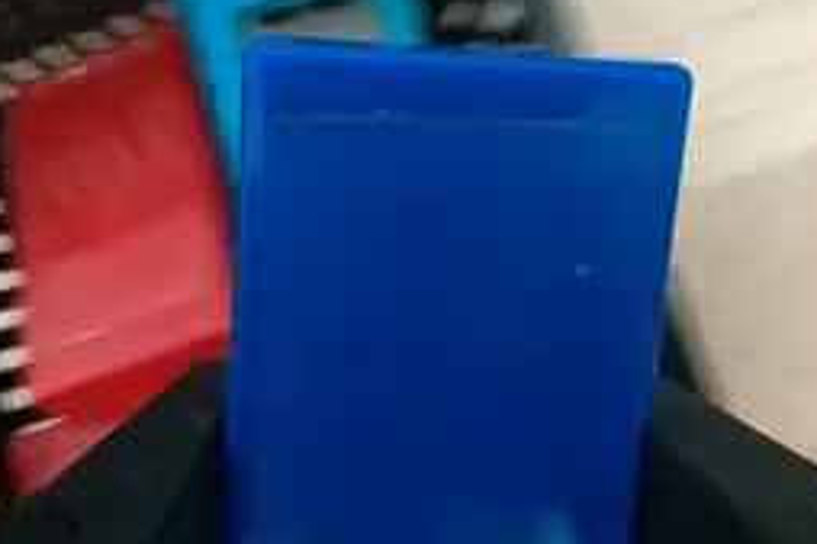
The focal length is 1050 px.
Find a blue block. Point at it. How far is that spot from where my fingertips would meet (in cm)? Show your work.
Where the fingertips would meet: pixel (398, 393), depth ~ 11.0 cm
Blue block: pixel (461, 178), depth ~ 7.9 cm
Forward = object depth - fingertip depth = 7.9 - 11.0 = -3.1 cm
Right of the fingertips ~ 0.2 cm
Down from the fingertips ~ -2.2 cm
Total distance = sqrt(forward**2 + right**2 + down**2) = sqrt((-3.1)**2 + 0.2**2 + (-2.2)**2) = 3.8 cm
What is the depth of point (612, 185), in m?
0.08
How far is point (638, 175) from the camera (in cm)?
7.9
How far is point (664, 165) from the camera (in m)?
0.08
